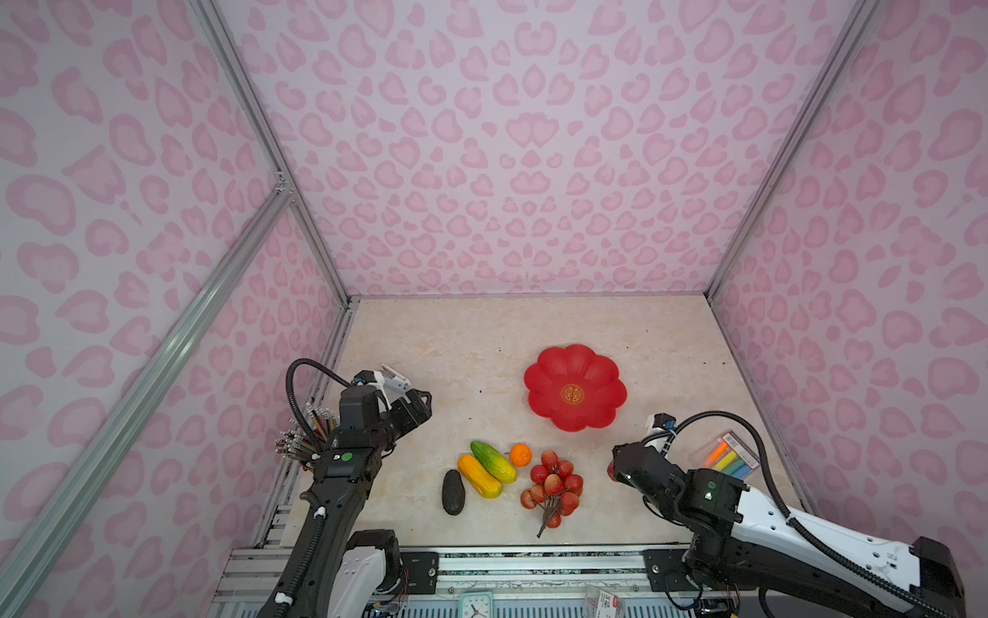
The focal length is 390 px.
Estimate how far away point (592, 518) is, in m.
0.814
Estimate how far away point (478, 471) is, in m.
0.845
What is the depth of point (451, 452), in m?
0.918
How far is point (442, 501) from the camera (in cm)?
80.9
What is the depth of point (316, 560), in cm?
45.4
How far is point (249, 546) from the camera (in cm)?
82.7
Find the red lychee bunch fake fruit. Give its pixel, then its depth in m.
(555, 488), 0.766 m
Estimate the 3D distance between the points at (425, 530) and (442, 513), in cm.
5.0
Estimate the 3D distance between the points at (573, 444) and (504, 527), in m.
0.247
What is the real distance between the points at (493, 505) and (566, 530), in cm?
16.1
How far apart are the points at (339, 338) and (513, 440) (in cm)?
61.8
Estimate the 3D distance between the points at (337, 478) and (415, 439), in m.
0.390
